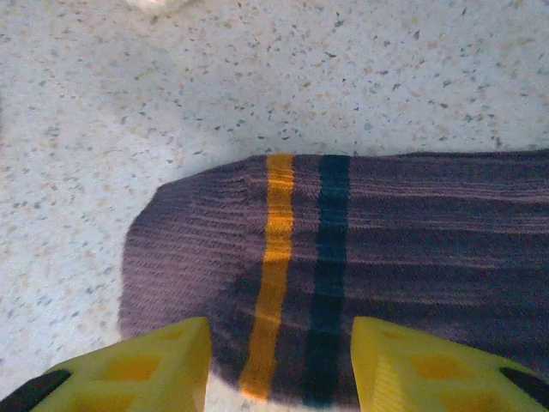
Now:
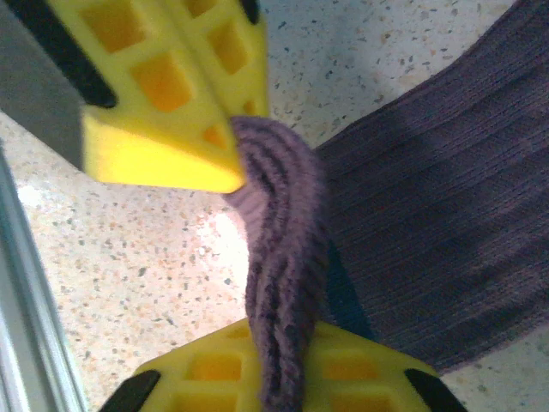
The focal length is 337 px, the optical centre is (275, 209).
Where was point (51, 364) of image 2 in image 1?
out of view
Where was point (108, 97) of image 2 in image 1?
moved
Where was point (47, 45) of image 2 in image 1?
moved
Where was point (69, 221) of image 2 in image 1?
out of view
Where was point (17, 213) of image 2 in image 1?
out of view
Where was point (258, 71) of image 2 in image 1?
moved
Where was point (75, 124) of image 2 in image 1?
out of view
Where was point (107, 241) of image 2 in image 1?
out of view
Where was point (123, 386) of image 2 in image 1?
on the gripper
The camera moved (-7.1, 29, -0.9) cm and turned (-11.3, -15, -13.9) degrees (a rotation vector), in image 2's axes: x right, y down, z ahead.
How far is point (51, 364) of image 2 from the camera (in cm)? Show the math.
Match in image 1: out of view, so can't triangulate
Depth ≈ 18.2 cm
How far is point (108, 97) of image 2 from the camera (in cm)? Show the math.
Match in image 1: it moved, so can't triangulate
Depth ≈ 5.8 cm
